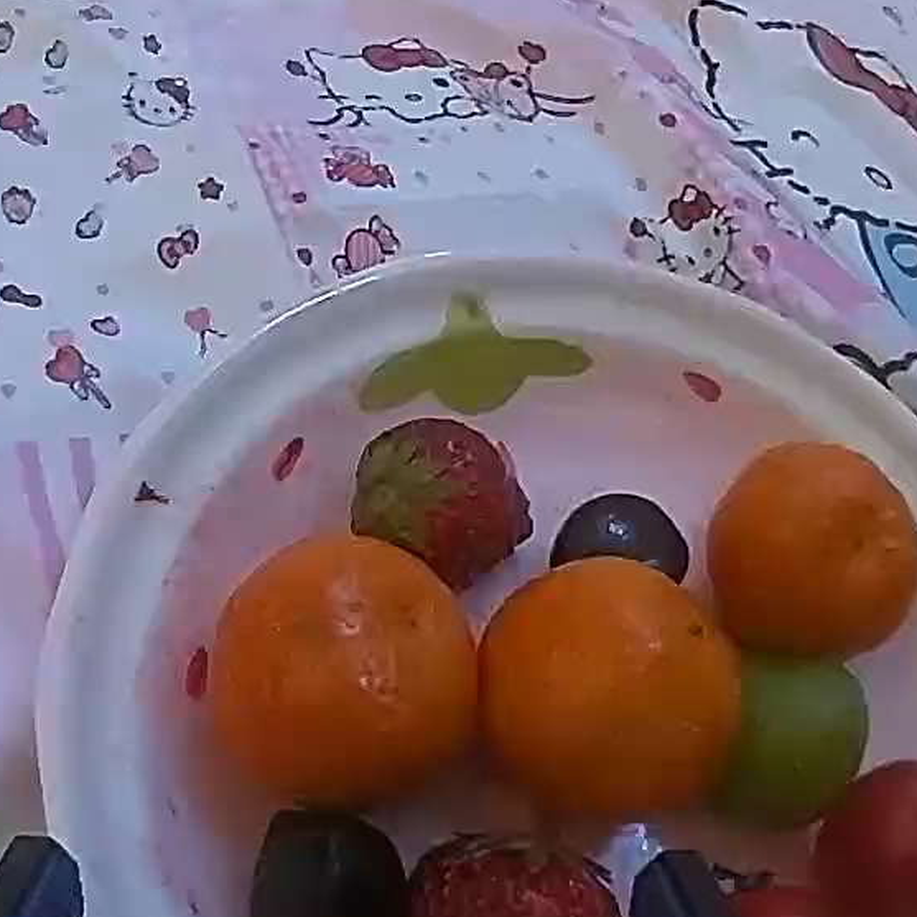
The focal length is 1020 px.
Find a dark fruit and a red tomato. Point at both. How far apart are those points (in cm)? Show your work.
Dark fruit: at (331, 894), depth ≈ 14.1 cm
Red tomato: at (899, 856), depth ≈ 15.4 cm
Offset across the image ≈ 9.8 cm
Depth offset = 15.4 − 14.1 = 1.3 cm
Total distance = √(offset across the image² + depth offset²) = √(9.8² + 1.3²) = 9.9 cm
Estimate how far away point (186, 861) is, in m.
0.149
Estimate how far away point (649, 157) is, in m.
0.231
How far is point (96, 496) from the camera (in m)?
0.161
